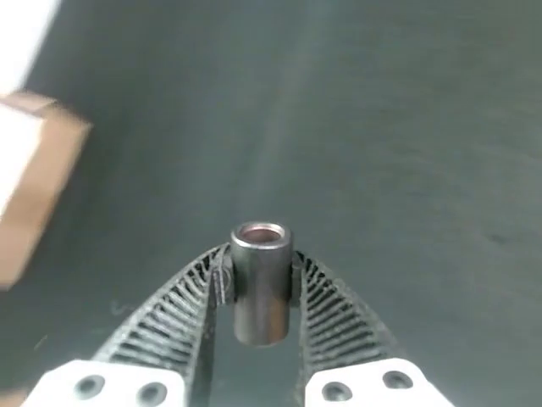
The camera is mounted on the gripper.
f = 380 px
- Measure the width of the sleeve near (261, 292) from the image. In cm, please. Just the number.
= 1.8
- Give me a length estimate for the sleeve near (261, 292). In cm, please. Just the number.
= 4.0
